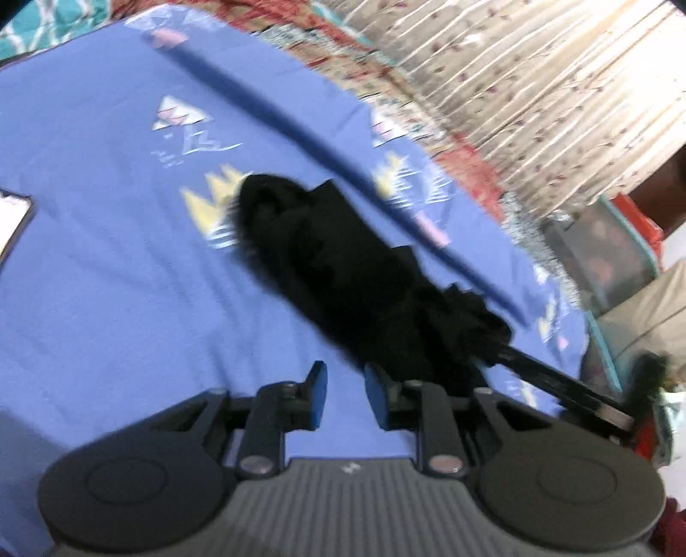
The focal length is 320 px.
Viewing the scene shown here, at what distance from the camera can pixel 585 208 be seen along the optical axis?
122.7 centimetres

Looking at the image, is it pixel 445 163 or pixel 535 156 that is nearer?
pixel 445 163

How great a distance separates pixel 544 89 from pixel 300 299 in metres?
1.39

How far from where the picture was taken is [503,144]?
1.19 m

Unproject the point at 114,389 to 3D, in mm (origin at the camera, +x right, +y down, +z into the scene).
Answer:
(-136, 55, 138)

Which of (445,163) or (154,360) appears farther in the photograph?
(445,163)

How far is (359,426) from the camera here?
0.816ft

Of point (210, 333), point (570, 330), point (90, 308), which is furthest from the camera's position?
point (570, 330)

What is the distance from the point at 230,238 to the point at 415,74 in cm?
117.3

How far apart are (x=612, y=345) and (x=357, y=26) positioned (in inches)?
57.61

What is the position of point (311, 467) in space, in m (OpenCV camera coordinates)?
(-0.009, 0.036, 0.059)

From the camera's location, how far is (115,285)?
16.9 cm

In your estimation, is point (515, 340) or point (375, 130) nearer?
point (375, 130)

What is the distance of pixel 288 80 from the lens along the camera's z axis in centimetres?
44.6

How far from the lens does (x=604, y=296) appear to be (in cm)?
94.1

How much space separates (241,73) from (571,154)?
4.728 ft

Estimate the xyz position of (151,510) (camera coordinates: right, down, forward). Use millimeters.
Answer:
(-37, 40, 39)

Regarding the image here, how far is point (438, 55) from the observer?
3.109 feet

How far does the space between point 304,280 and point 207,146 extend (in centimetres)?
20.5

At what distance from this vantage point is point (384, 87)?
0.64 m

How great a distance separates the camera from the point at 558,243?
1233 millimetres

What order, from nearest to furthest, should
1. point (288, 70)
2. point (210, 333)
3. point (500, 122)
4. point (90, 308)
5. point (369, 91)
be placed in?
1. point (90, 308)
2. point (210, 333)
3. point (288, 70)
4. point (369, 91)
5. point (500, 122)

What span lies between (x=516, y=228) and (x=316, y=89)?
620 mm
